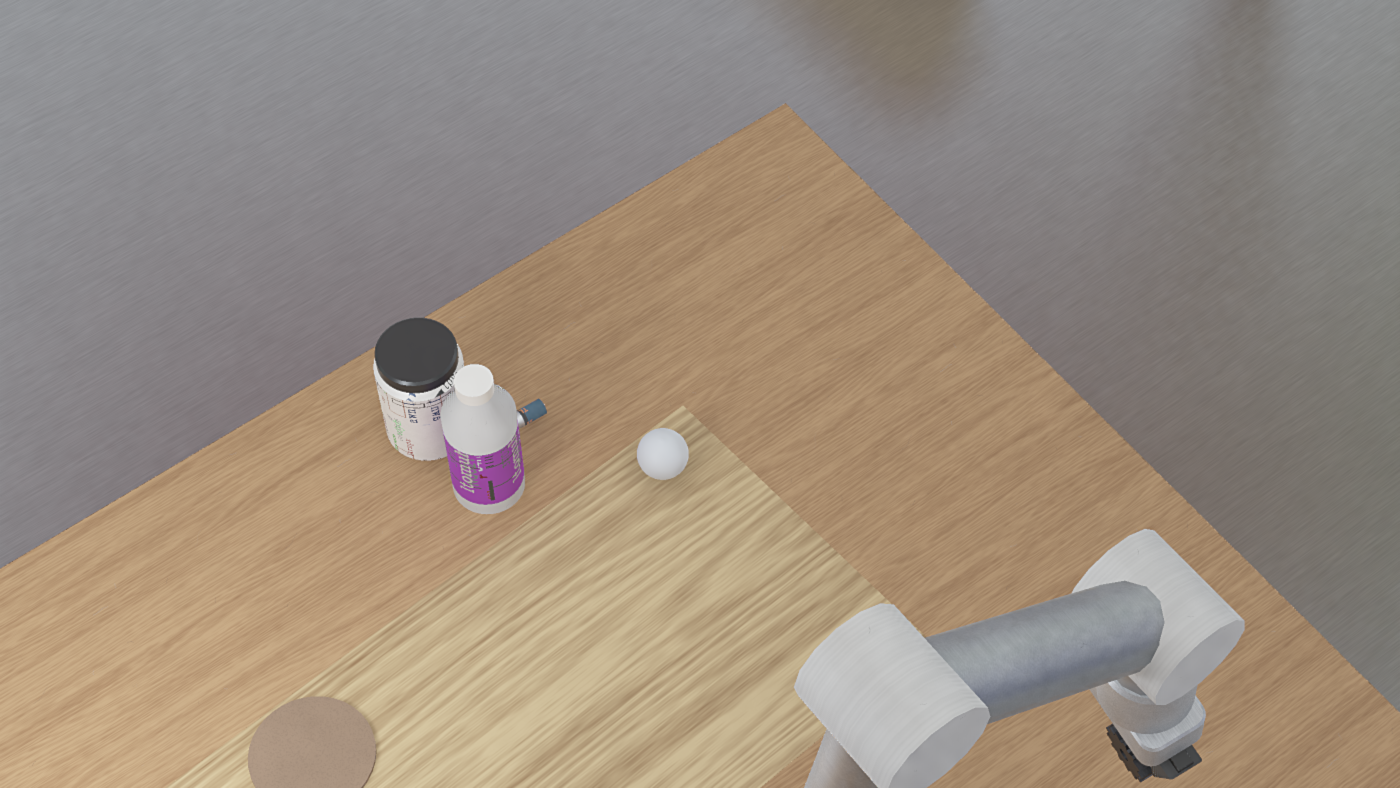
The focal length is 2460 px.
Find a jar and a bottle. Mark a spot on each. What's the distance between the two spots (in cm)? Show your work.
Jar: pixel (416, 384), depth ≈ 192.8 cm
Bottle: pixel (482, 442), depth ≈ 190.5 cm
Difference across the image ≈ 7.0 cm
Depth difference = 192.8 − 190.5 = 2.3 cm
Straight-line distance = √(difference across the image² + depth difference²) = √(7.0² + 2.3²) = 7.4 cm
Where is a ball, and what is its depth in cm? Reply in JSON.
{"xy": [662, 454], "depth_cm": 197.8}
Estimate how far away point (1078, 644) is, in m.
1.385
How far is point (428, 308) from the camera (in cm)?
312.3
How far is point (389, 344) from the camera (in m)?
1.947
